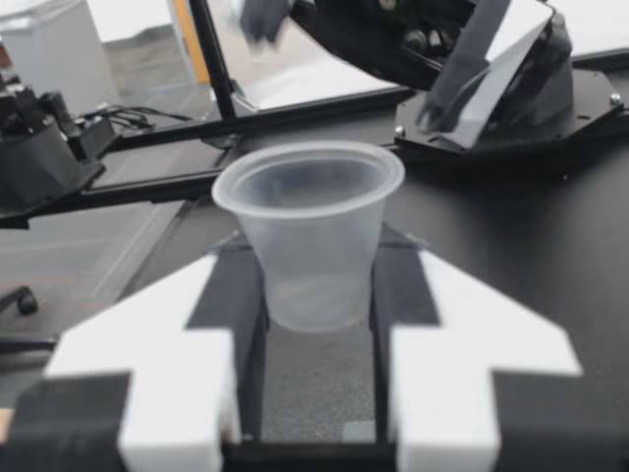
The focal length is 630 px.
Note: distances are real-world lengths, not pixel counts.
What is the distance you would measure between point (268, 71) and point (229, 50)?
60 millimetres

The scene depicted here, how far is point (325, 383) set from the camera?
36.8cm

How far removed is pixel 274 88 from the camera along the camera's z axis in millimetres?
849

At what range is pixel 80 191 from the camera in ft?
2.33

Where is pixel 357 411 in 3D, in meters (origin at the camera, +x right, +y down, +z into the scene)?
(0.025, 0.091, 0.343)

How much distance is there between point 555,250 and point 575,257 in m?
0.02

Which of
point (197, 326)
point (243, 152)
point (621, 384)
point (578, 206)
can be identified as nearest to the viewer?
point (197, 326)

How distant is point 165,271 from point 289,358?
0.19m

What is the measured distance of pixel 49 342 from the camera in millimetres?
1628

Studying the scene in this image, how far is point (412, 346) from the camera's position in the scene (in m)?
0.07

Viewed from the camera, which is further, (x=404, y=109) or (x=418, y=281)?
(x=404, y=109)

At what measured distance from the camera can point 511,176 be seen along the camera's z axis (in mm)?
547

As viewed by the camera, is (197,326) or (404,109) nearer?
(197,326)

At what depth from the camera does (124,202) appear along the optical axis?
70.2cm

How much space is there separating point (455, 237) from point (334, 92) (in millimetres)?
390

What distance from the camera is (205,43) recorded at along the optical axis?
769 mm

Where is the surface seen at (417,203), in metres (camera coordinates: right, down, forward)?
(0.092, -0.037, 0.547)
